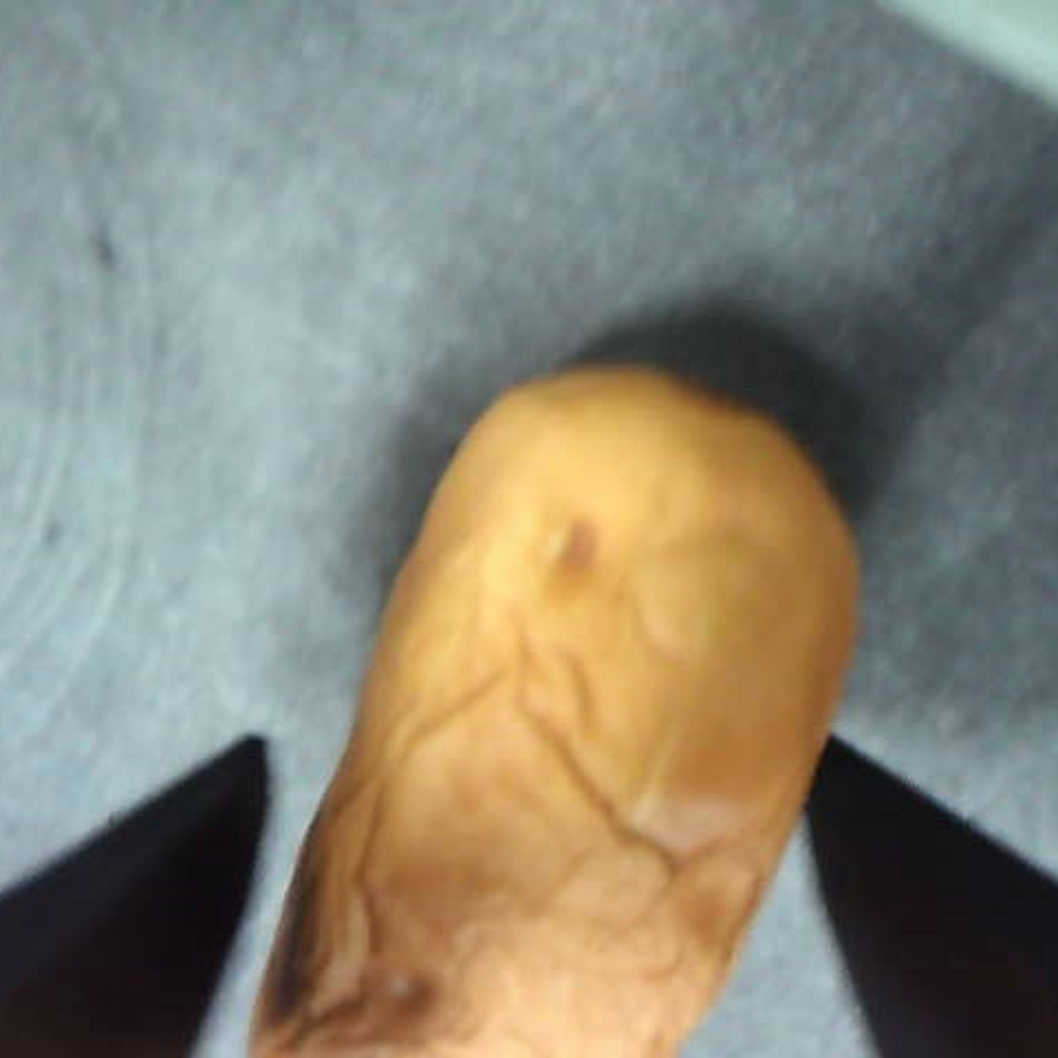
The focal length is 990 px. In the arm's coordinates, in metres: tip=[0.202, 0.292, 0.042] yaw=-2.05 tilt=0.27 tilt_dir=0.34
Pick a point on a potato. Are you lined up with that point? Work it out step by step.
Potato: pixel (580, 772)
Where the gripper would land: (539, 764)
Offset right in the image: about 0.008 m
Offset up in the image: about 0.011 m
Image right, in the arm's axes = (cos(yaw), sin(yaw)) = (cos(-2.05), sin(-2.05)) = (-0.461, -0.887)
Image up, in the arm's axes = (-sin(yaw), cos(yaw)) = (0.887, -0.461)
Move = offset right * image right + offset up * image up = 0.008 * (-0.461, -0.887) + 0.011 * (0.887, -0.461) = (0.006, -0.012) m
Goal = tip + move = (0.202, 0.292) + (0.006, -0.012) = (0.208, 0.280) m
Distance to move = sqrt(0.006^2 + (-0.012)^2) = 0.013 m
Lined up (within 0.02 m)? 0.013 < 0.02, so yes
